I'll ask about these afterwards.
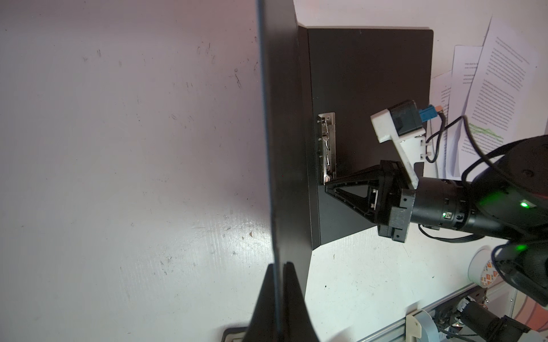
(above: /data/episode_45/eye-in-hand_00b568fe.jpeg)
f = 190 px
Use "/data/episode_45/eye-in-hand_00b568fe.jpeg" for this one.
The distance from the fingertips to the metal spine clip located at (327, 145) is 22.5cm.
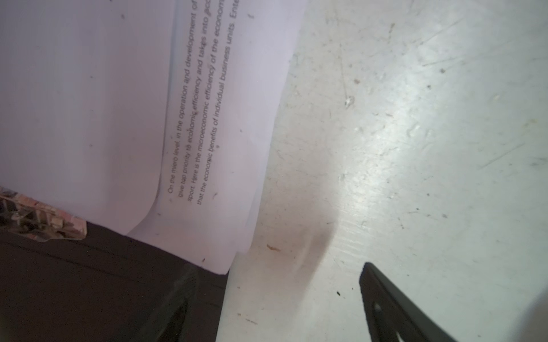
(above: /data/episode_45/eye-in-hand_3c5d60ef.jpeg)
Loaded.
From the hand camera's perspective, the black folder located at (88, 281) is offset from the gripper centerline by 5.6cm down.
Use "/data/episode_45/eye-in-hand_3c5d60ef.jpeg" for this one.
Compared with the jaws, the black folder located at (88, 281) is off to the left.
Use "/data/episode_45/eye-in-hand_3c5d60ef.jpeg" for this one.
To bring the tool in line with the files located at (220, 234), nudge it left.
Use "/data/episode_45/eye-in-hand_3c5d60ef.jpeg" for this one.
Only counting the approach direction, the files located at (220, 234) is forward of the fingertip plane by 3.4cm.
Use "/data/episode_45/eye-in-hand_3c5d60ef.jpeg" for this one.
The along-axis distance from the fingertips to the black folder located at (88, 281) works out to 3.8cm.
